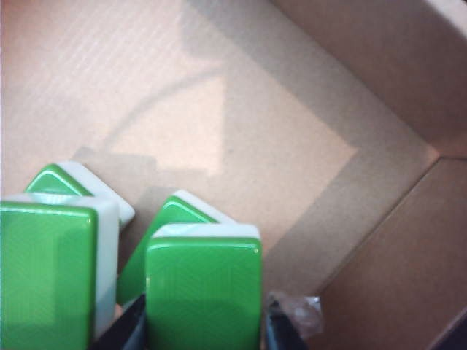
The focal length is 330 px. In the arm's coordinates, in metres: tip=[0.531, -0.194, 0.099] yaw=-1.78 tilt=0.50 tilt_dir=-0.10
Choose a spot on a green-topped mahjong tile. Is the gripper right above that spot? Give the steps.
Green-topped mahjong tile: at (205, 285)
Spot straight below the gripper: (207, 308)
Gap right in the image ≈ 0.000 m
Gap up in the image ≈ 0.009 m
Image right, in the arm's axes = (cos(yaw), sin(yaw)) = (cos(-1.78), sin(-1.78)) = (-0.208, -0.978)
Image up, in the arm's axes = (-sin(yaw), cos(yaw)) = (0.978, -0.208)
Move = gap right × image right + gap up × image up = 0.000 × (-0.208, -0.978) + 0.009 × (0.978, -0.208) = (0.009, -0.002) m
New position = tip + move = (0.531, -0.194) + (0.009, -0.002) = (0.540, -0.196) m
Length of the move = √(0.009² + (-0.002)²) = 0.009 m
Lined up (within 0.02 m)? 0.009 < 0.02, so yes
